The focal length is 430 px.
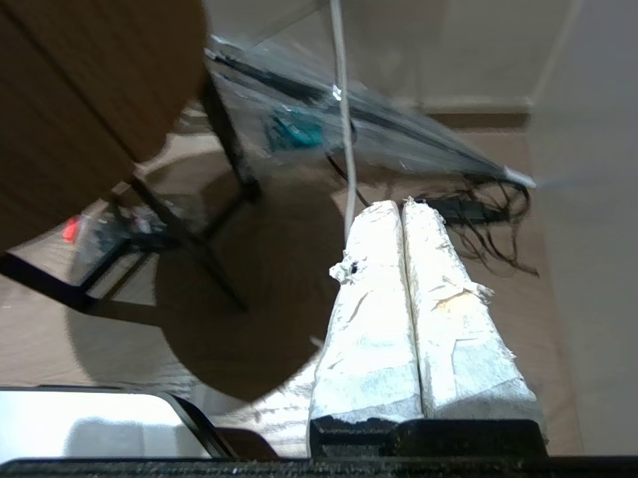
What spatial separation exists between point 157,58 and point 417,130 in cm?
51.1

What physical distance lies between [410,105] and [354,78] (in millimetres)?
131

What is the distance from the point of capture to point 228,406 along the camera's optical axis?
0.71 m

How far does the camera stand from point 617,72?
19.22 inches

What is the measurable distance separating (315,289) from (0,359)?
21.66 inches

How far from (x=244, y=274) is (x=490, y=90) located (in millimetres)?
567

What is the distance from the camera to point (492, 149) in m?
0.82

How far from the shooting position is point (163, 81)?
335mm

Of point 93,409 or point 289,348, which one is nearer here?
point 93,409

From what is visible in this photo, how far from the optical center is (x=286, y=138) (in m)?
0.72

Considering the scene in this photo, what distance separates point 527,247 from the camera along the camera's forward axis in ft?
2.37

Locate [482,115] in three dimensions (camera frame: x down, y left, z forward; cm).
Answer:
(-24.5, -32.4, 81.0)

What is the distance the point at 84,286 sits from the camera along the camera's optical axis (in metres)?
0.77

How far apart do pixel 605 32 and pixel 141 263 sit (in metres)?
0.82

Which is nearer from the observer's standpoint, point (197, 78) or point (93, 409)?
point (197, 78)

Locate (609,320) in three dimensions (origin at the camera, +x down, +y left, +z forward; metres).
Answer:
(0.108, -0.385, 0.523)

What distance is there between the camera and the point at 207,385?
0.73 metres

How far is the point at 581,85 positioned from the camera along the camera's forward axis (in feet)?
1.91

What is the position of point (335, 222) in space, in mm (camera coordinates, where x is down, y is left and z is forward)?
(-32, -34, 809)

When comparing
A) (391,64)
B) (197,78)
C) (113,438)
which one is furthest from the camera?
(391,64)

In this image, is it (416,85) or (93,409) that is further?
(416,85)

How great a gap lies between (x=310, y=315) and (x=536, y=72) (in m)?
0.58

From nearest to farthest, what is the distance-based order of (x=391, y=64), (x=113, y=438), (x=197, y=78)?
1. (x=197, y=78)
2. (x=113, y=438)
3. (x=391, y=64)
